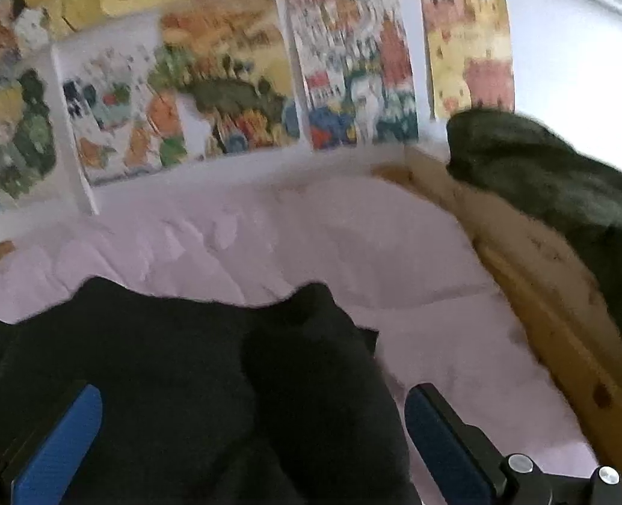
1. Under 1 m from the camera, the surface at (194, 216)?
yes
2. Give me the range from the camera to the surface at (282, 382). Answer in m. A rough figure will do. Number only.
0.23
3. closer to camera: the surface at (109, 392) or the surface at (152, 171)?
surface at (109, 392)
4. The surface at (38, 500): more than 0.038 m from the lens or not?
yes
